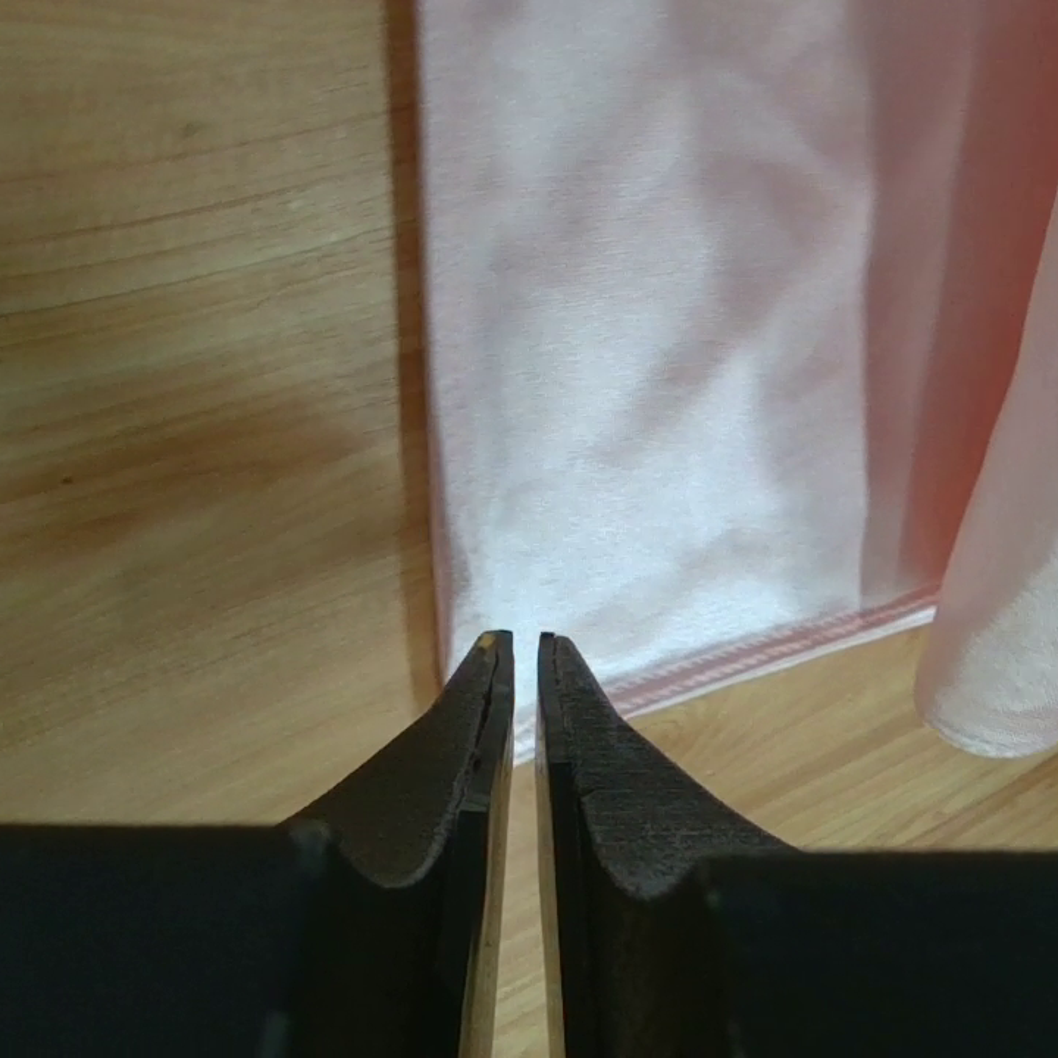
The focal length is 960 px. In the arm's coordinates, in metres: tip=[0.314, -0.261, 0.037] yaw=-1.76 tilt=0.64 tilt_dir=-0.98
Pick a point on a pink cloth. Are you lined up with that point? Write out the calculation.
Pink cloth: at (839, 391)
Going straight down, the gripper lands at: (452, 582)
Error right in the image ≈ 0.088 m
Error up in the image ≈ 0.025 m
Image right, in the arm's axes = (cos(yaw), sin(yaw)) = (cos(-1.76), sin(-1.76)) = (-0.188, -0.982)
Image up, in the arm's axes = (-sin(yaw), cos(yaw)) = (0.982, -0.188)
Move = error right * image right + error up * image up = 0.088 * (-0.188, -0.982) + 0.025 * (0.982, -0.188) = (0.008, -0.091) m
Target = tip + move = (0.314, -0.261) + (0.008, -0.091) = (0.322, -0.352) m
Distance to move = sqrt(0.008^2 + (-0.091)^2) = 0.091 m
Lined up (within 0.02 m)? 0.091 >= 0.02, so no
